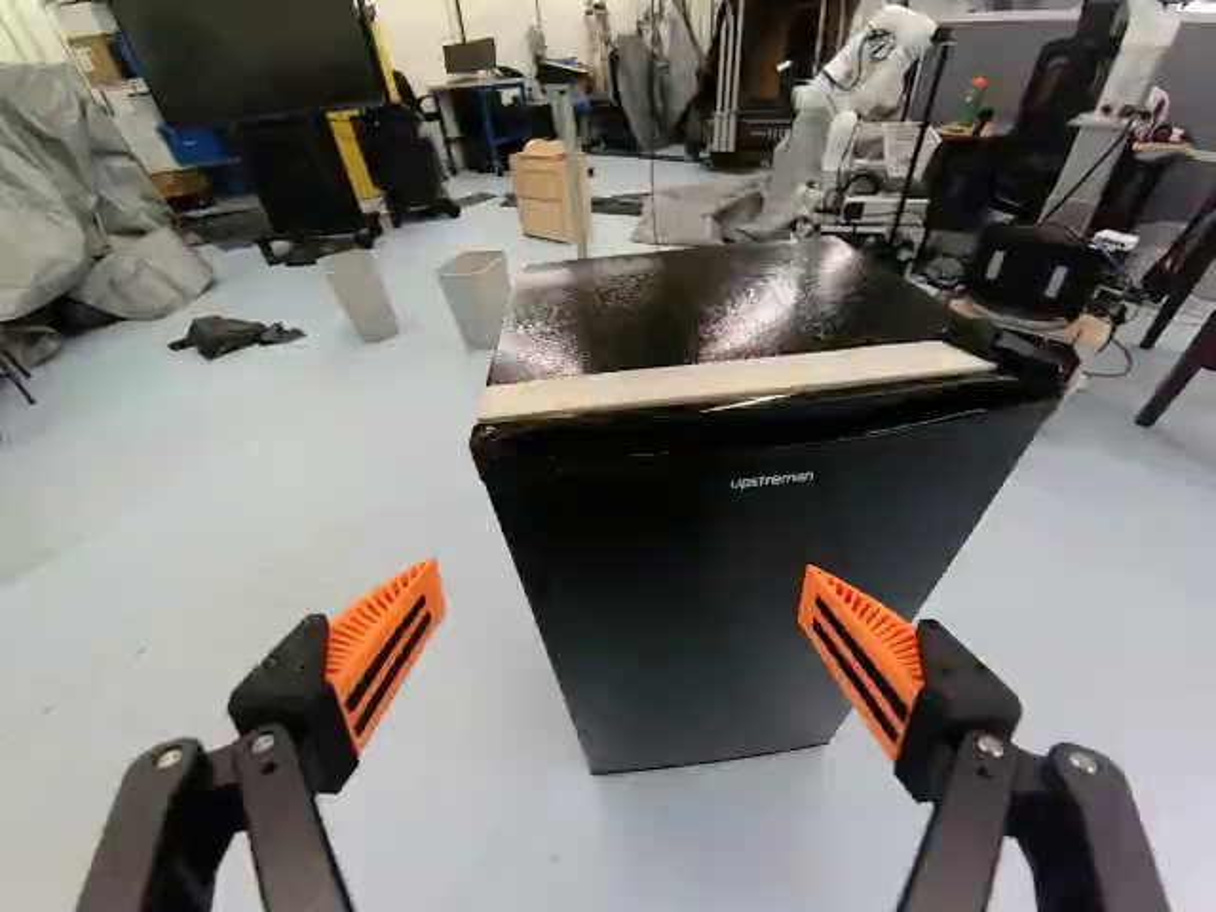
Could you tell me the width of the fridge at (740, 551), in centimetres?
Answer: About 45.4 cm.
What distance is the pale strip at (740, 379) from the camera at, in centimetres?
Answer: About 37.7 cm.
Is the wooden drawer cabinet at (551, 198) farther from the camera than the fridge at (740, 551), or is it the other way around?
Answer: The wooden drawer cabinet.
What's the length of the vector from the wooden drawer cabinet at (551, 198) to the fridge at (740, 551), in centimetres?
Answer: About 338.6 cm.
